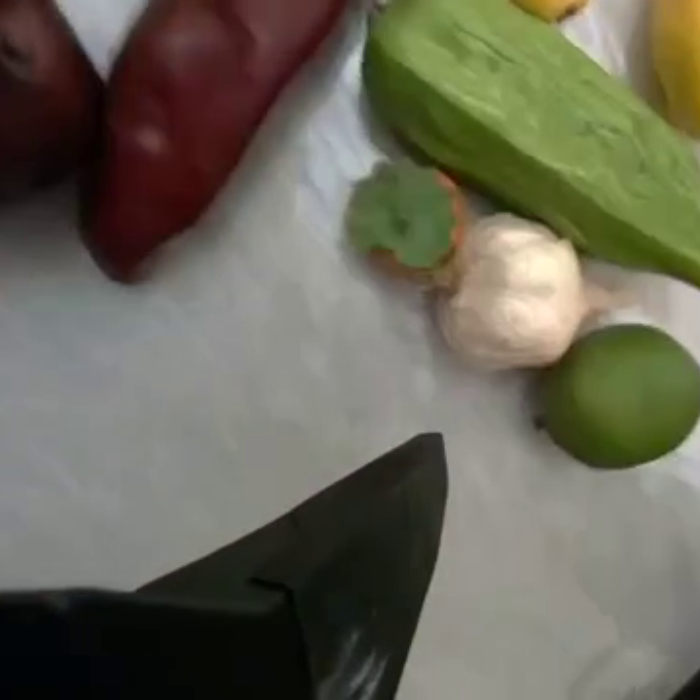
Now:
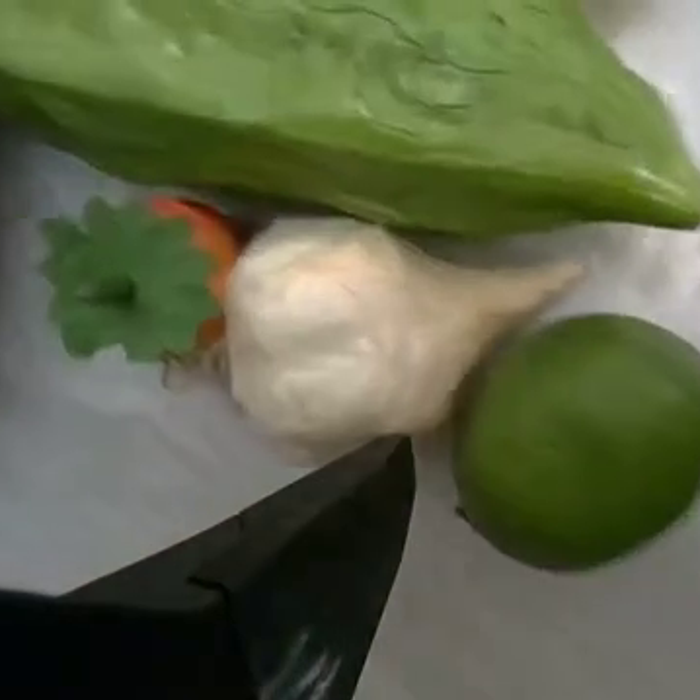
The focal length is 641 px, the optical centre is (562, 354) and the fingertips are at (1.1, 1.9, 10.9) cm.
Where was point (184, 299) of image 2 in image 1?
[435, 238]
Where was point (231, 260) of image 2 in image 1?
[465, 229]
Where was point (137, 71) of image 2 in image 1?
[506, 121]
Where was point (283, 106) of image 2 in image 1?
[567, 163]
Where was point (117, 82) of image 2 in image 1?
[491, 120]
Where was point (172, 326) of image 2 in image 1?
[422, 250]
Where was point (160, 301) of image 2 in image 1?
[422, 233]
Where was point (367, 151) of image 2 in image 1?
[597, 201]
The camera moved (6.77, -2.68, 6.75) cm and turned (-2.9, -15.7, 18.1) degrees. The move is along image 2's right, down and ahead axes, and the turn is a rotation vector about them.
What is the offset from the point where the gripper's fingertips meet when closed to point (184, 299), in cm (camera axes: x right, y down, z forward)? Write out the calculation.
In image 1: (435, 238)
Lens distortion: small
Corrected for the turn = (435, 238) rotated by (2.9, 15.7, -18.1) degrees = (575, 225)
Parallax in x = 575 - 184 = 391 px
Pixels from centre = 575 - 562 = 13 px
Depth = (focal length * move right - pixels from centre * move ahead) / parallax = (641 * 6.77 - 13 * 6.75) / 391 = (4339.57 - 87.75) / 391 = 4251.82 / 391 = 10.9 cm
Right of the camera = (x - centre x) * depth / focal length = (184 - 562) * 10.9 / 641 = -6.4 cm
Down from the camera = (y - centre y) * depth / focal length = (299 - 354) * 10.9 / 641 = -0.9 cm
Offset = (right, down, depth) - fingertips = (-6.4, -0.9, 10.9) - (1.1, 1.9, 10.9) = (-7.5, -2.8, 0.0) cm
Would the fingertips close on that exact spot? no
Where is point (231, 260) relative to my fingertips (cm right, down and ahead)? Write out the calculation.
In image 1: (465, 229)
Lens distortion: small
Corrected for the turn = (465, 229) rotated by (2.9, 15.7, -18.1) degrees = (600, 206)
Parallax in x = 600 - 231 = 369 px
Pixels from centre = 600 - 562 = 38 px
Depth = (focal length * move right - pixels from centre * move ahead) / parallax = (641 * 6.77 - 38 * 6.75) / 369 = (4339.57 - 256.5) / 369 = 4083.07 / 369 = 11.1 cm
Right of the camera = (x - centre x) * depth / focal length = (231 - 562) * 11.1 / 641 = -5.7 cm
Down from the camera = (y - centre y) * depth / focal length = (260 - 354) * 11.1 / 641 = -1.6 cm
Offset = (right, down, depth) - fingertips = (-5.7, -1.6, 11.1) - (1.1, 1.9, 10.9) = (-6.8, -3.5, 0.2) cm
Would the fingertips close on that exact spot? no
